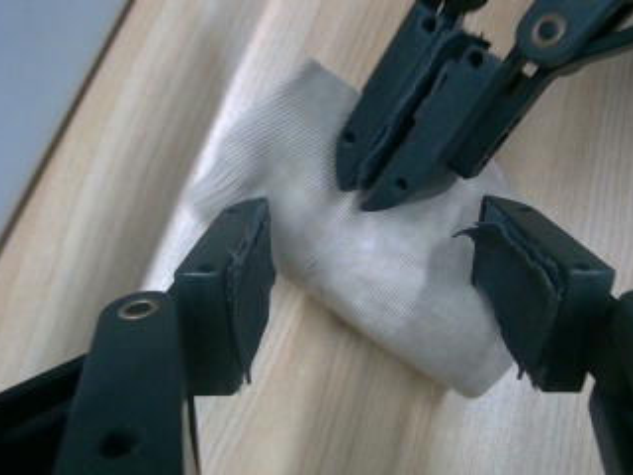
Judging by depth only, is point x=440, y=256 nearer to the viewer than point x=143, y=212? Answer: yes
What is the depth value of point x=190, y=291? Answer in a sentence. Answer: The estimated depth of point x=190, y=291 from the camera is 6.9 centimetres.
distance from camera to point x=206, y=434? Answer in a sentence. Answer: The camera depth at point x=206, y=434 is 11.9 centimetres.
